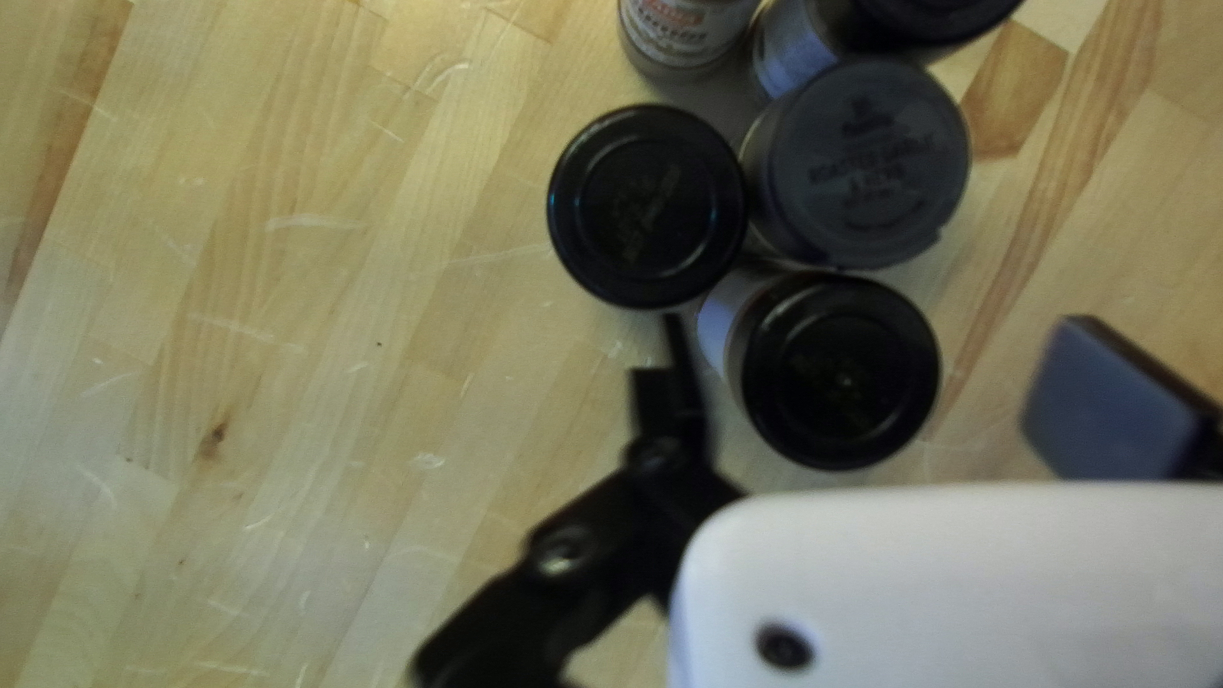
Input: I need to know which is nearer the camera, the black-lidded jar at (855,158) or the spice jar at (681,34).
Output: the black-lidded jar
Input: Planning a pinch grasp on the black-lidded jar at (855,158): how wide is it?
Output: about 0.045 m
Input: Give me the direct distance from the spice jar at (681,34) to the black-lidded jar at (855,158).
Output: about 0.077 m
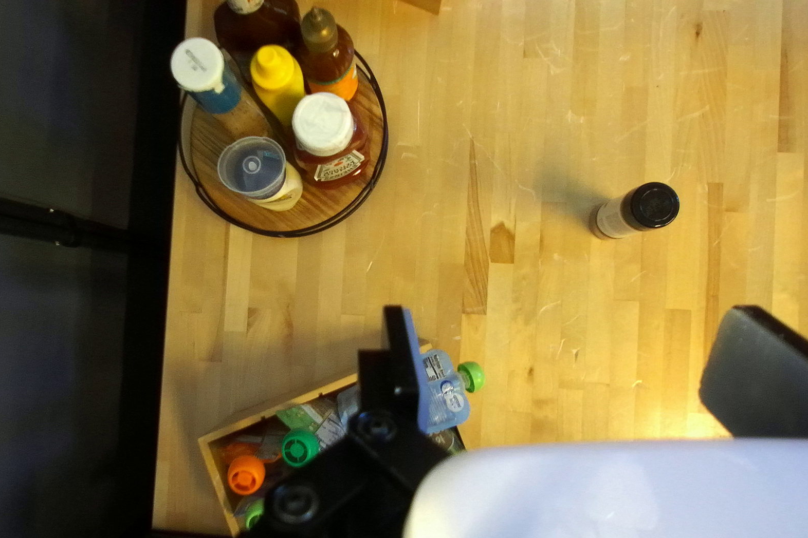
Input: I need to know which is nearer the camera, the spice jar at (643,210) or the round rack.
Output: the spice jar
Input: Planning a pinch grasp on the spice jar at (643,210): how wide is it?
Output: about 0.039 m
Input: Give me the direct distance from the round rack at (324,207) to the spice jar at (643,210).
Output: about 0.325 m
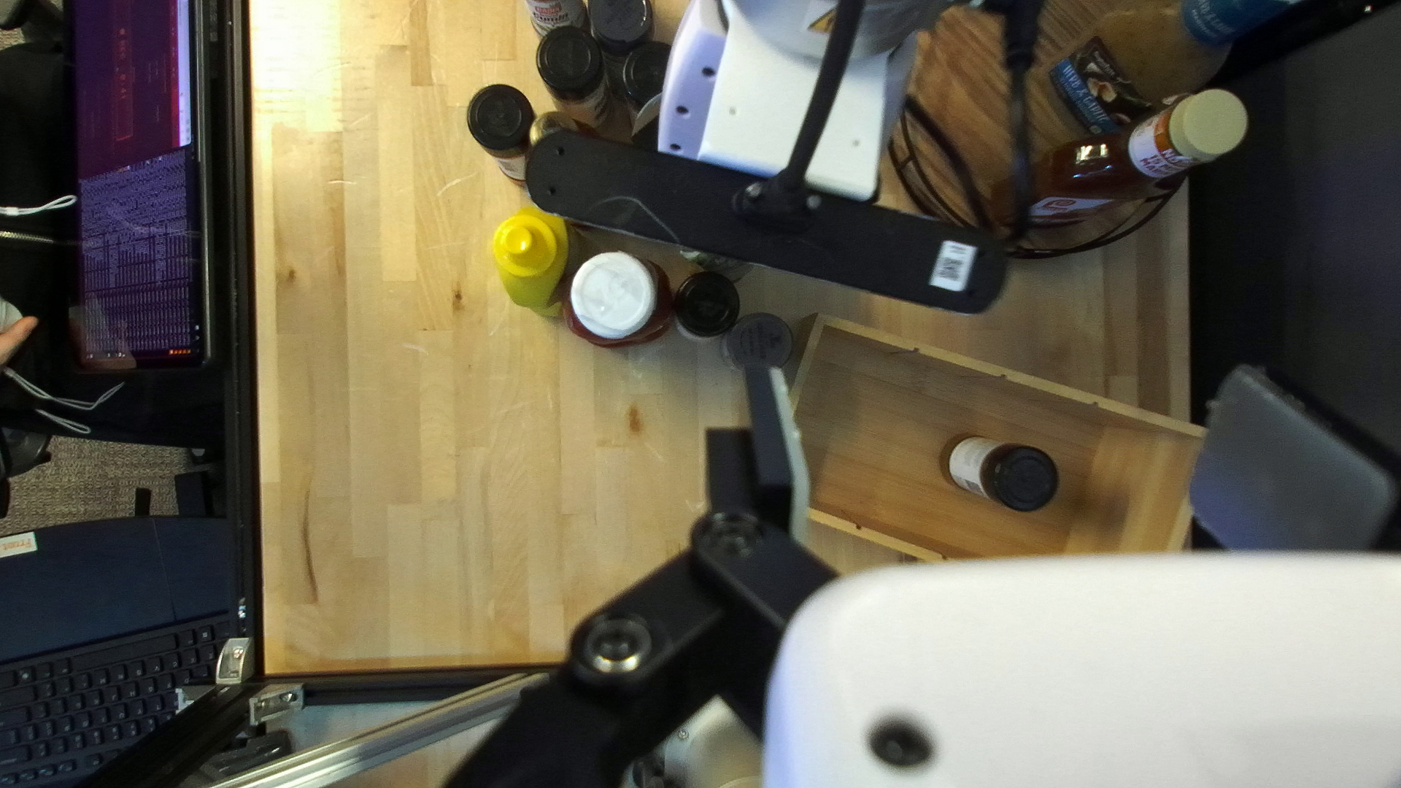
Input: Give me the direct distance from the yellow squeeze bottle at (533,236) to the pale yellow cap at (1208,116).
Output: about 0.379 m
